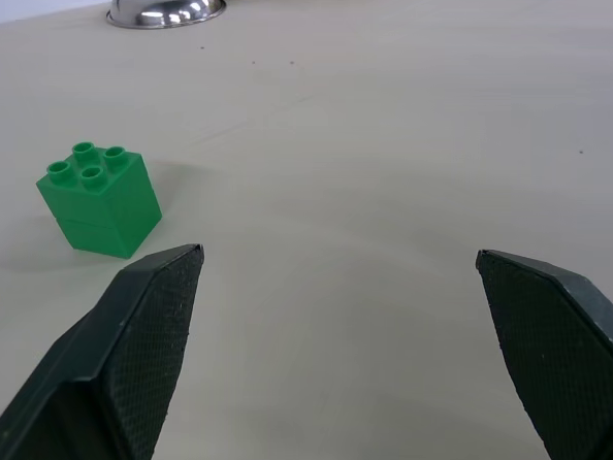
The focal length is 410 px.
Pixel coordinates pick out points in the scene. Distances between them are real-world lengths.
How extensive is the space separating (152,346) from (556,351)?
7.0cm

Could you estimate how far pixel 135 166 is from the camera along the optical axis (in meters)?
0.19

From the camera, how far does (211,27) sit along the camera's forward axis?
470 millimetres

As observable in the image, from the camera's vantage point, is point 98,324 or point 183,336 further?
point 183,336

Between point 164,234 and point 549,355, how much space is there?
182 millimetres

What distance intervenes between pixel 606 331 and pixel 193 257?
8.2 centimetres

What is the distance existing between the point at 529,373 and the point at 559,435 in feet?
0.04

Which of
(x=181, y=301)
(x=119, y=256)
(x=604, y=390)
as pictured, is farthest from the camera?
(x=119, y=256)

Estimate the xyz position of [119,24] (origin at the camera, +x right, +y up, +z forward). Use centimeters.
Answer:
(-22.7, 25.0, 49.6)

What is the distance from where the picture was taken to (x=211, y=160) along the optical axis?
0.25 meters

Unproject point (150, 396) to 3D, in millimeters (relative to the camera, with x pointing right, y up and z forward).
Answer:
(-27, -28, 69)

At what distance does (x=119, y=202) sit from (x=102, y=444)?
13.9 centimetres

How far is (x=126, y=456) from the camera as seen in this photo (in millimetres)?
63

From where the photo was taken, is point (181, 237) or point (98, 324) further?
point (181, 237)

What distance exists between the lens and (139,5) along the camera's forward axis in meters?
0.47

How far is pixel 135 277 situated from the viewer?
7.3 cm

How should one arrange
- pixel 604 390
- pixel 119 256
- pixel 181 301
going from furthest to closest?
pixel 119 256, pixel 181 301, pixel 604 390

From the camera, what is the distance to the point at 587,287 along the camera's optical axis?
71mm

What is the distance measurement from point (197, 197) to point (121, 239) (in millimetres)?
52

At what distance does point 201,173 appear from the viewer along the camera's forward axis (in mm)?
243

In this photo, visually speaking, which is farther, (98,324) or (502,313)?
(502,313)

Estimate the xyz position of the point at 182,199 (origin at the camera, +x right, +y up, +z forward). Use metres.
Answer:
(-0.069, 0.017, 0.227)

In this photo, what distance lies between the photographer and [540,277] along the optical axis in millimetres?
76
